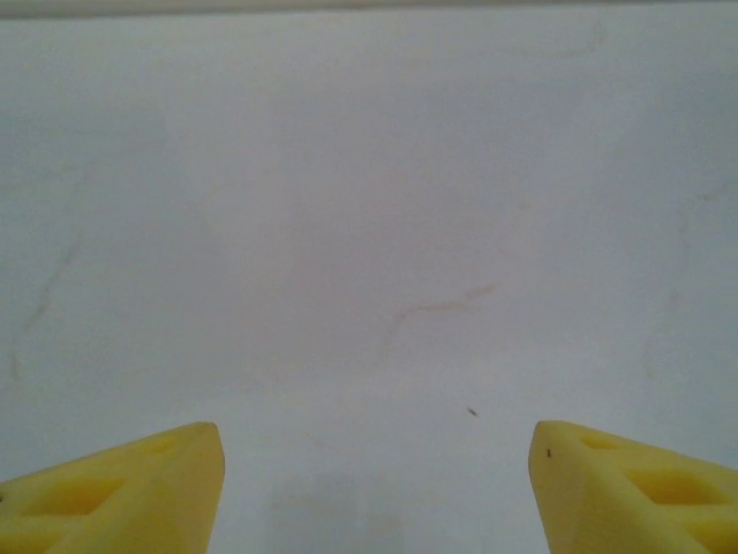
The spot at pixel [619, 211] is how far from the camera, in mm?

332 millimetres

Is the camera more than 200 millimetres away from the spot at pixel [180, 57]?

yes

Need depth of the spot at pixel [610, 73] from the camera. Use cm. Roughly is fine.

40 centimetres

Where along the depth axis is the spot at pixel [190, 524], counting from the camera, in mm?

82 millimetres

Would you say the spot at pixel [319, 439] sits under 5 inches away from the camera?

no

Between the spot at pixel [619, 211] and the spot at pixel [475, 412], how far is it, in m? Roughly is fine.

0.19 metres

